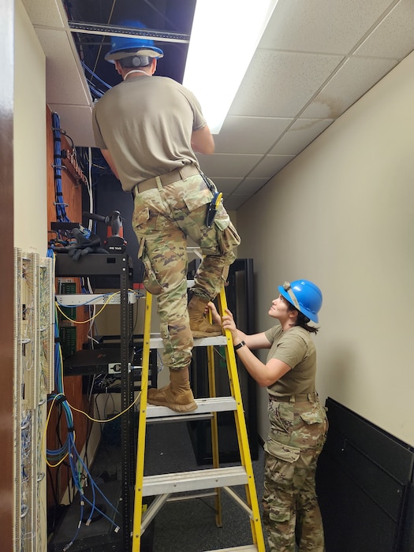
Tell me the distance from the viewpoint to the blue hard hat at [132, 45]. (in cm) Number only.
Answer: 180
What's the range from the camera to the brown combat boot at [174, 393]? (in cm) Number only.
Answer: 190
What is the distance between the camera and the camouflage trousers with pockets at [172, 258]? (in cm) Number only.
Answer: 183
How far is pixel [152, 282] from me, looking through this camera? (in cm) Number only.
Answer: 185
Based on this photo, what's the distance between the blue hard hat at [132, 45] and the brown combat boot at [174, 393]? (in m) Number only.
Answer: 1.68
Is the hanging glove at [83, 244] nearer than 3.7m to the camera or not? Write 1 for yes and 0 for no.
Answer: 1
